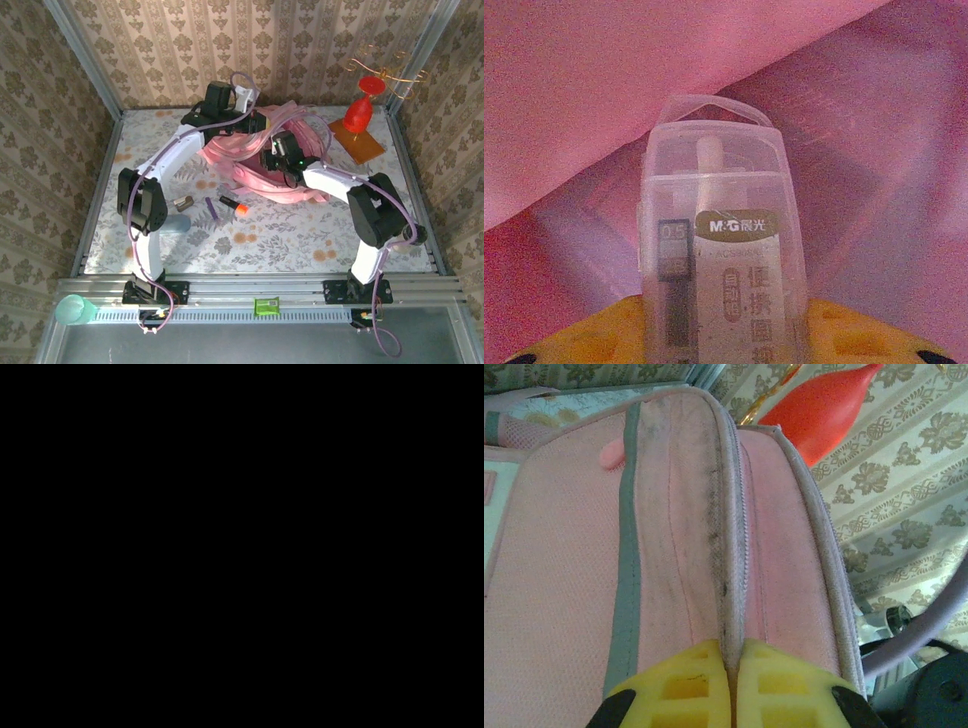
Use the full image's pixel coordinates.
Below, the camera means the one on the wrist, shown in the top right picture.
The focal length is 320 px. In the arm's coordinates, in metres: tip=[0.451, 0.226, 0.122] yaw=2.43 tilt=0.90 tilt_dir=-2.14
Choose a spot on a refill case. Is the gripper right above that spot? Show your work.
Refill case: at (719, 245)
Where the gripper would land: (724, 317)
Gap right in the picture ≈ 0.002 m
Gap up in the picture ≈ 0.015 m
Picture right, in the arm's axes = (cos(yaw), sin(yaw)) = (cos(2.43), sin(2.43)) = (-0.757, 0.653)
Picture up, in the arm's axes = (-sin(yaw), cos(yaw)) = (-0.653, -0.757)
Move = gap right × picture right + gap up × picture up = 0.002 × (-0.757, 0.653) + 0.015 × (-0.653, -0.757) = (-0.011, -0.010) m
New position = tip + move = (0.451, 0.226) + (-0.011, -0.010) = (0.440, 0.216) m
Distance to move = √((-0.011)² + (-0.010)²) = 0.015 m
Lined up (within 0.02 m)? 0.015 < 0.02, so yes
